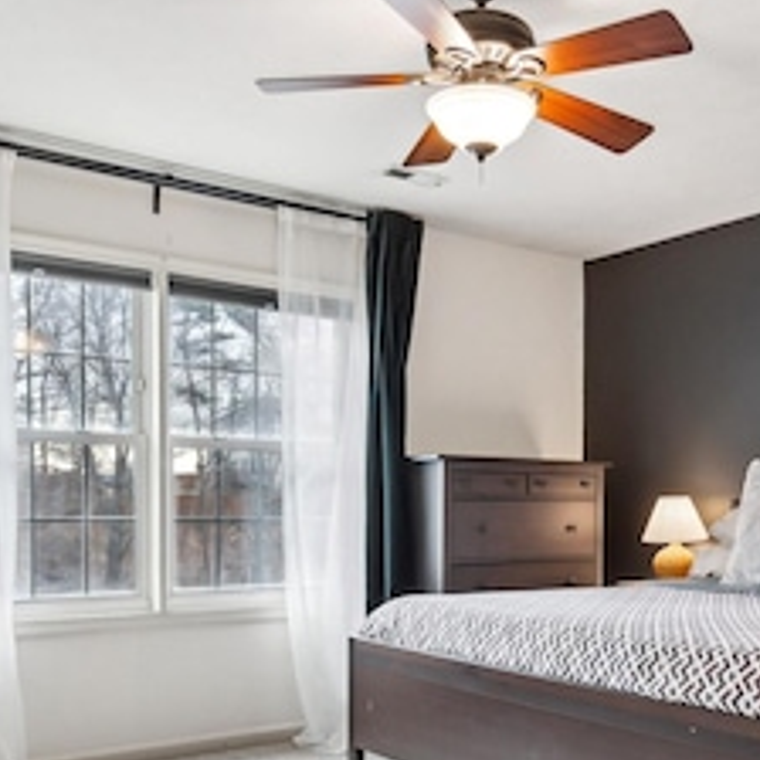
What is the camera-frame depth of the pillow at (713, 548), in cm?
445.1
